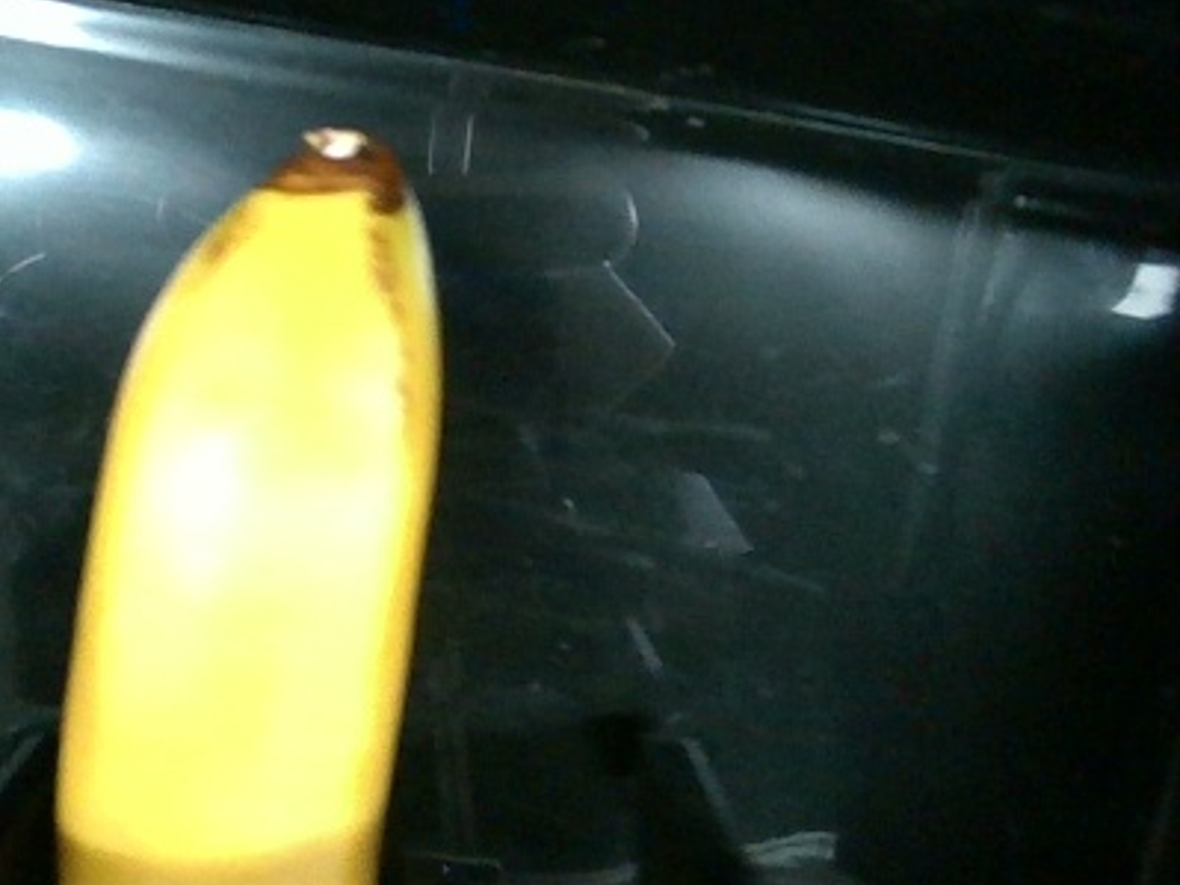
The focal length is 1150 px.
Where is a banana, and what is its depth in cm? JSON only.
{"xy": [264, 489], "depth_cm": 10.7}
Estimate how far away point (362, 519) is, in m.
0.109
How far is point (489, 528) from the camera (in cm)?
15.1
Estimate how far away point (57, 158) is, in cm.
14.4
